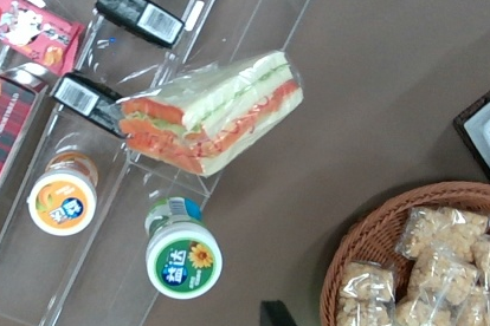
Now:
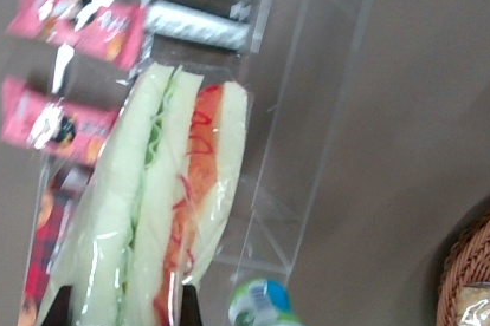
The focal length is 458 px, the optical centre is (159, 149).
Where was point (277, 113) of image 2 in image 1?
hidden
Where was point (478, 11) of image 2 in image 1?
[417, 22]
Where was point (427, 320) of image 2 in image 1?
[315, 289]
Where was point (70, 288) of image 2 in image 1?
on the gripper
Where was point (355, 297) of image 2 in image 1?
[259, 256]
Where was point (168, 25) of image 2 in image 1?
out of view
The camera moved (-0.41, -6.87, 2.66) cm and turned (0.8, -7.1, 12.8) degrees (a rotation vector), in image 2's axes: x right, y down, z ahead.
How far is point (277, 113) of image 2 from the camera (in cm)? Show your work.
Match in image 1: hidden, so can't triangulate
Depth by eye ≈ 48.9 cm
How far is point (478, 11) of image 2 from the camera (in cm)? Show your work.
Match in image 1: (417, 22)
Lens distortion: too large to triangulate
Depth by eye ≈ 46.2 cm
